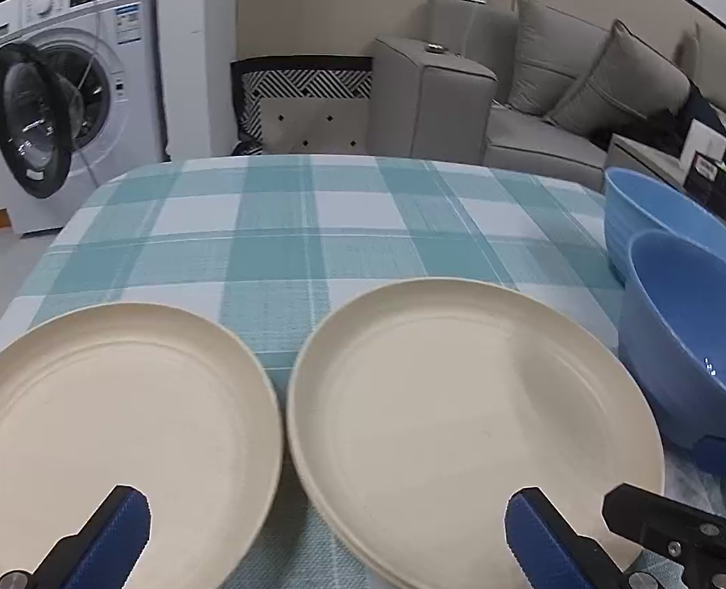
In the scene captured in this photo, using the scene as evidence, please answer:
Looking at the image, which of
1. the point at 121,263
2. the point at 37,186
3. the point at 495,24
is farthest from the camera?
the point at 495,24

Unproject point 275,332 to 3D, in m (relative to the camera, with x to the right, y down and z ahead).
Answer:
(-0.054, 0.023, 0.264)

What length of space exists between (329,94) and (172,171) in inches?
51.82

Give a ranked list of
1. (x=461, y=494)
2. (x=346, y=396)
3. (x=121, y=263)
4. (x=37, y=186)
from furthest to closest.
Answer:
(x=37, y=186) → (x=121, y=263) → (x=346, y=396) → (x=461, y=494)

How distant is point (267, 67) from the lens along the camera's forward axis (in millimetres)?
1483

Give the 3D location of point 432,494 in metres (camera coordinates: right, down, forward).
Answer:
(0.033, 0.090, 0.182)

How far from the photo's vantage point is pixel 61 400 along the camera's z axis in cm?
19.4

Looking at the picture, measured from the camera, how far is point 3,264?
106.2 cm

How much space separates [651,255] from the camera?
0.828 feet

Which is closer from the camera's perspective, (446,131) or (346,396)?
(346,396)

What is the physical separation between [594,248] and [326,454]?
0.371 meters

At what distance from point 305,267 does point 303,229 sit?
5.9 cm

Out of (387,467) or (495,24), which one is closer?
(387,467)

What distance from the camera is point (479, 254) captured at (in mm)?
367

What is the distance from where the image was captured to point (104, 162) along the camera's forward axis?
108.8 centimetres

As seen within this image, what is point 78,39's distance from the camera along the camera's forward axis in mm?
833

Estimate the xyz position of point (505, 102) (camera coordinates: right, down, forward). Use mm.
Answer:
(539, -742, 1464)

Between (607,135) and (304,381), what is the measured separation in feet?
4.742

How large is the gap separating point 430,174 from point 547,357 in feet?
1.006

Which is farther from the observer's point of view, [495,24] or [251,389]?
[495,24]

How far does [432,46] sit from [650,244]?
38.28 inches

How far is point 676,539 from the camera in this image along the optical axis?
9.3 centimetres

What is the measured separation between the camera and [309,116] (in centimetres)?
165.7
